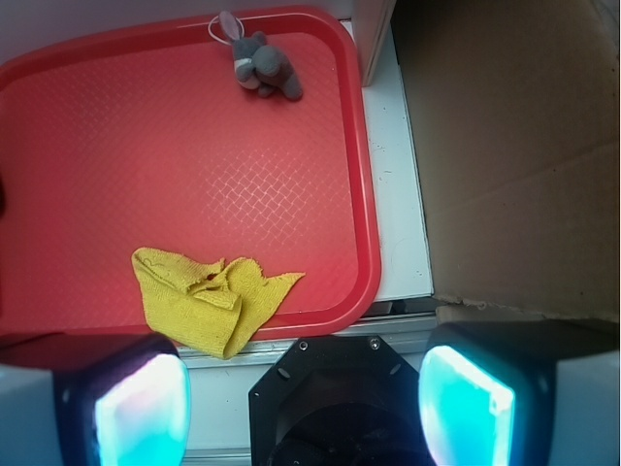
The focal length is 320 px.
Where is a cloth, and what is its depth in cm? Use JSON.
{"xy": [210, 296], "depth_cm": 29.4}
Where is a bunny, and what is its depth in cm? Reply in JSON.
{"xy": [262, 67], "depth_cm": 27.8}
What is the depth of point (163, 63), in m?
0.321
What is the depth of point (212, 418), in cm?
31.3
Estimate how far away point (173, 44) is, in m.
0.318
